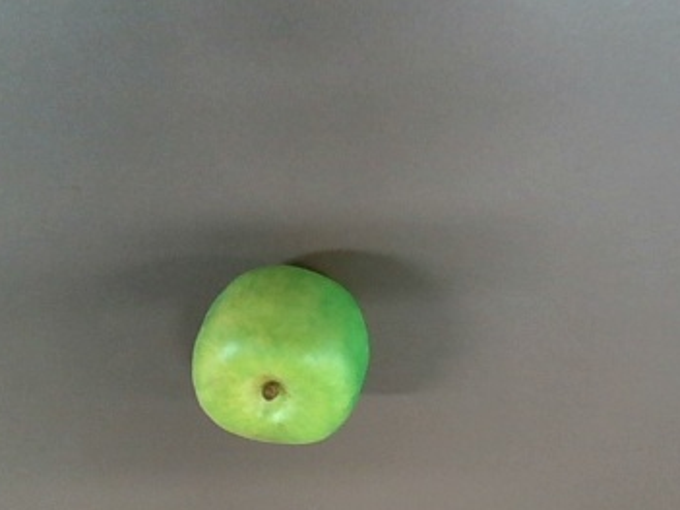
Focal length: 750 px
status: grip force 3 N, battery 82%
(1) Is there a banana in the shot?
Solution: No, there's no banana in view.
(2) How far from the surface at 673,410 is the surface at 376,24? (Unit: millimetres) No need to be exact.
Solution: 243
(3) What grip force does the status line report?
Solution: The reported grip force is 3 N.
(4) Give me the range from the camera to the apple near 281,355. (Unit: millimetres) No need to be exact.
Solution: 314
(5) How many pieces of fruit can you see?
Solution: There is one piece of fruit in view.
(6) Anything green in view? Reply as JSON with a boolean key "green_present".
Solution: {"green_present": true}
